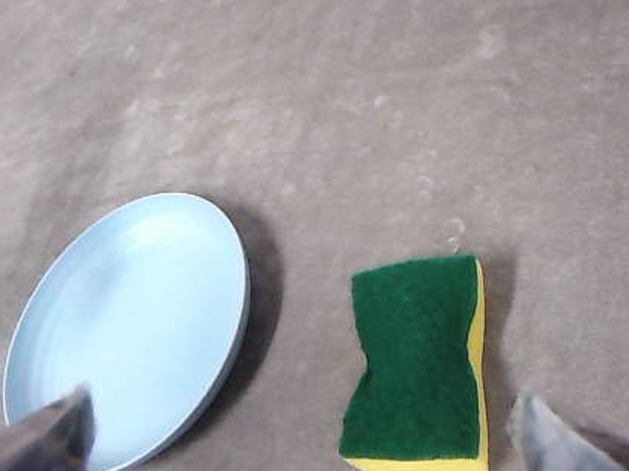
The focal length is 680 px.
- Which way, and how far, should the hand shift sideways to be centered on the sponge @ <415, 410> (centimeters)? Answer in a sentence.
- Lining my fingers up with the sponge @ <415, 410> takes a sideways move of 4.9 cm to the right.
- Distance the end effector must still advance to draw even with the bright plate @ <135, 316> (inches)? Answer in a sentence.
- The along-axis distance from the fingertips to the bright plate @ <135, 316> works out to 12.5 in.
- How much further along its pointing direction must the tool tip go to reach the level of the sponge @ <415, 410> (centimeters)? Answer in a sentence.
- The fingertips would draw even with the sponge @ <415, 410> after a forward move of 15.0 cm.
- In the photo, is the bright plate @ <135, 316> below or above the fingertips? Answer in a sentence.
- The bright plate @ <135, 316> appears above the fingertips in the photo.
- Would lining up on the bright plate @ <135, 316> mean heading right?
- No
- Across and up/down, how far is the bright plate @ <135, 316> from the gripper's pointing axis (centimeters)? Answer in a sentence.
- It's 11.9 cm to the left and 12.6 cm down in the gripper's frame.
